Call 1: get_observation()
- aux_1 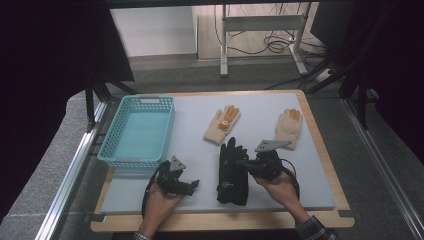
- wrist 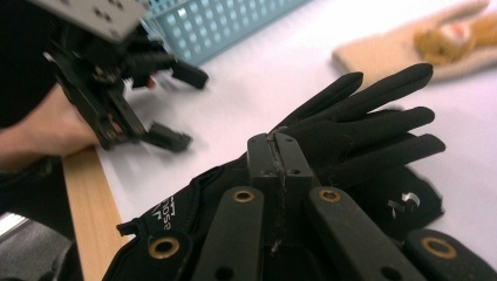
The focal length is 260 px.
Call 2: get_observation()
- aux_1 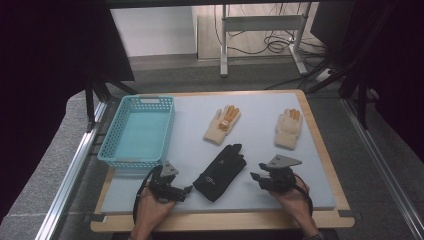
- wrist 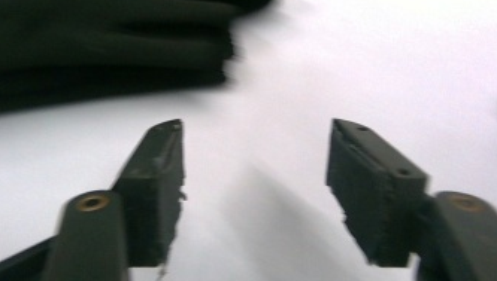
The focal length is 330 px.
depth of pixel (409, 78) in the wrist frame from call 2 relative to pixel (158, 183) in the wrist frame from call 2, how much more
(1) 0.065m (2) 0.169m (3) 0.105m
3
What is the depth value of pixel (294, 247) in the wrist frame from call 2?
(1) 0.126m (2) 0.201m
1
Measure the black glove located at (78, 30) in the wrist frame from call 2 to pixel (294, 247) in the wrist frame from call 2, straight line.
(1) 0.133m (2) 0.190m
1
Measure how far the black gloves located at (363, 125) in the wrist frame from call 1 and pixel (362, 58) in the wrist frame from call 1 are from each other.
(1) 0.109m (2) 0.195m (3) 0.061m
1
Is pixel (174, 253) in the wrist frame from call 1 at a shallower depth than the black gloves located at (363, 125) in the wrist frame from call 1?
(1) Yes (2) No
1
